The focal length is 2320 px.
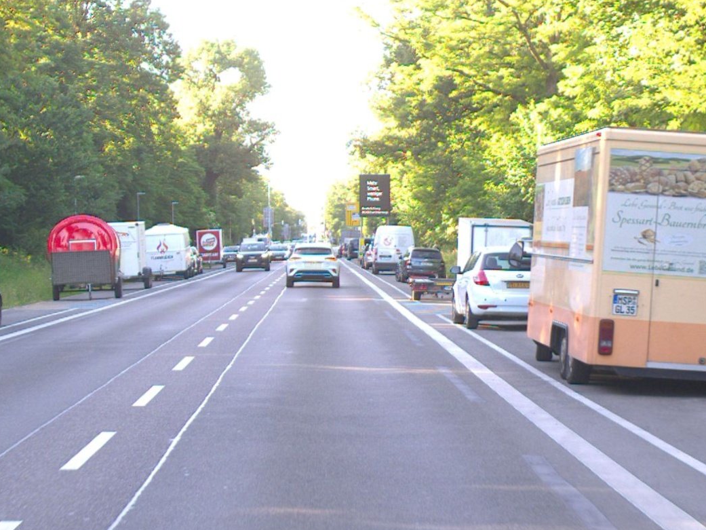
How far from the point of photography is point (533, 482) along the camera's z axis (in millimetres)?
14719

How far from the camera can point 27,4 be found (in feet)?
247

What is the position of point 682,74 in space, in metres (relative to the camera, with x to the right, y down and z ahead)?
(8.23, -4.73, 58.00)

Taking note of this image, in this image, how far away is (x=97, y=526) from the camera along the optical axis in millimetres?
12390

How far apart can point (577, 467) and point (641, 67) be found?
4679 centimetres

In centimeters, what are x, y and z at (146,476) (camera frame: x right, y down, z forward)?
(-134, 135, 1498)

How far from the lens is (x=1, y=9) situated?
74.7 metres

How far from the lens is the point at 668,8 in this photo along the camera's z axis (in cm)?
6119

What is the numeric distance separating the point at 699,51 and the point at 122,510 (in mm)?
50218

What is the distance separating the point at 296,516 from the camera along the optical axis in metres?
12.8

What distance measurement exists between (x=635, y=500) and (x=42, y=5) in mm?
64113

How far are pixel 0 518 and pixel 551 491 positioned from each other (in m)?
3.49

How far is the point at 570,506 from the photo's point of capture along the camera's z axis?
43.9 feet

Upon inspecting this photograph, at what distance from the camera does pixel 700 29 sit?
2372 inches

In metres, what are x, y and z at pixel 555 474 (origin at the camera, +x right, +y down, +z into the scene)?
(1.33, 1.36, 15.26)

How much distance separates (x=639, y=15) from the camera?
62301 millimetres
